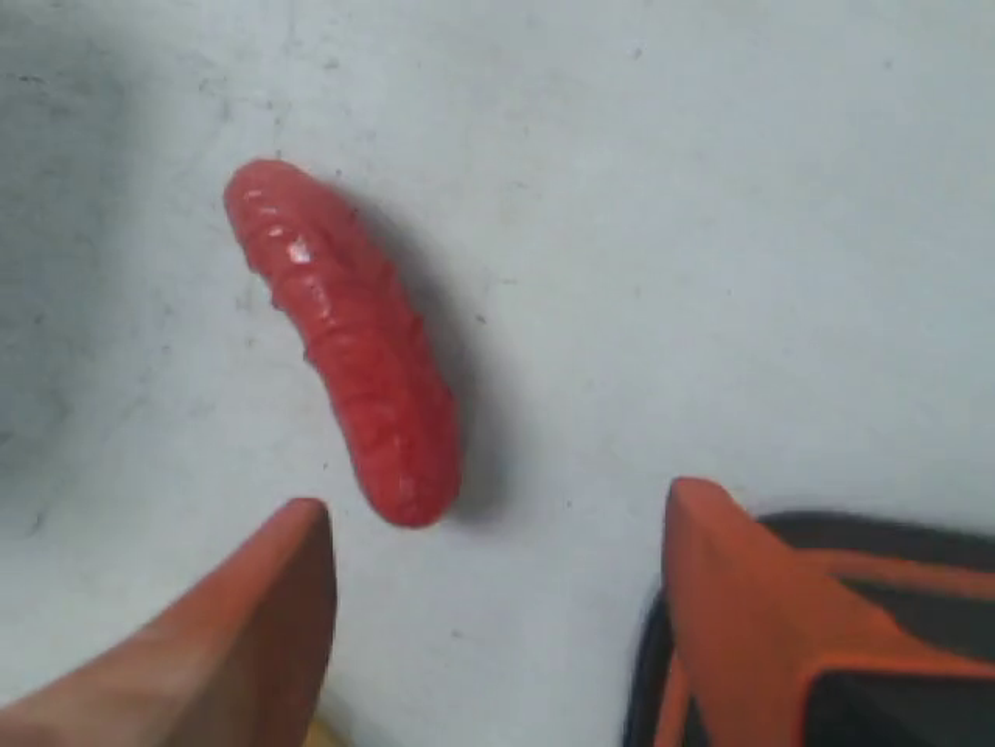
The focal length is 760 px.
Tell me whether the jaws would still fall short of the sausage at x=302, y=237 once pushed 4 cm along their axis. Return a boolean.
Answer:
True
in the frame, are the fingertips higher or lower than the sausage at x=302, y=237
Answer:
Lower
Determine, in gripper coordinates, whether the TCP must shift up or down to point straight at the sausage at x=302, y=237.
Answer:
Up
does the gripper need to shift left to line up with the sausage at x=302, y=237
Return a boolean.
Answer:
True
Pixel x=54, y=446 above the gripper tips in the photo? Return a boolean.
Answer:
True
